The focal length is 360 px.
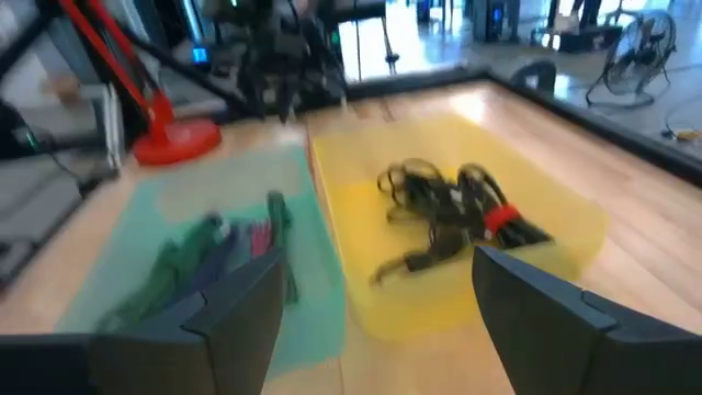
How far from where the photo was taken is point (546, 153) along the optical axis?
1.511 feet

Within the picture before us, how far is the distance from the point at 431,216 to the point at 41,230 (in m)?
0.488

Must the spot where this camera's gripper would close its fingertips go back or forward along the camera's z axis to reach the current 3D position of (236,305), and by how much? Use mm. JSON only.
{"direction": "back", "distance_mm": 40}

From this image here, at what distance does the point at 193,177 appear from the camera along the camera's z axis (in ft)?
1.763

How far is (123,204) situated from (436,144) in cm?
43.2

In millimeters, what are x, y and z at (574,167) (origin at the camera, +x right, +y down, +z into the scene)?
(273, -39, 424)

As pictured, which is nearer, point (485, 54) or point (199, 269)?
point (199, 269)

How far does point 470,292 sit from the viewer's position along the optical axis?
237 mm

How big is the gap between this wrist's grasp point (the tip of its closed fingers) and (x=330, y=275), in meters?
0.216

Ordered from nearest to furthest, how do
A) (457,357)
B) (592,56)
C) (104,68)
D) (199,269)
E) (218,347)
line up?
(218,347) < (457,357) < (199,269) < (104,68) < (592,56)

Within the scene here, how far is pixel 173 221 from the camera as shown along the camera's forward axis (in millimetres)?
431

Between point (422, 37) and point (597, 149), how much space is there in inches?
190.45

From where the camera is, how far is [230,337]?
67 millimetres

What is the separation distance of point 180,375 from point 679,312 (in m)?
0.330

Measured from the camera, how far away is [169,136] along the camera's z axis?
0.630 metres

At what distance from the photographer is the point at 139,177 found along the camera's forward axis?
560 millimetres

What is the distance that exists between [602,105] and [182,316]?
3.257 metres

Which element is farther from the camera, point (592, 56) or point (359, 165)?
point (592, 56)

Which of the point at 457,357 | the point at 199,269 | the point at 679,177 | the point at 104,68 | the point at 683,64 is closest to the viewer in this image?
the point at 457,357

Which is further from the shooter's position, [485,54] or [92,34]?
[485,54]

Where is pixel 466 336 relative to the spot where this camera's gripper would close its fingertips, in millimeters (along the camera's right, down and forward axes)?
(74, 79, 143)

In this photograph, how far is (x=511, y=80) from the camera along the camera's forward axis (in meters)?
0.671

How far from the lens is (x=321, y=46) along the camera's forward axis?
681 mm

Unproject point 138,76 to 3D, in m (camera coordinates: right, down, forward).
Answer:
(-0.341, -0.202, 0.573)

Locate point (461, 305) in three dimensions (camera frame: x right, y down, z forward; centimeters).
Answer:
(7.9, 7.3, 24.5)

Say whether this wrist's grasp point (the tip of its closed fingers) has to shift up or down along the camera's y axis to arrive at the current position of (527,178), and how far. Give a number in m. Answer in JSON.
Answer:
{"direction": "up", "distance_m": 0.038}

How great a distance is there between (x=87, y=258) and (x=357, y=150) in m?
0.329
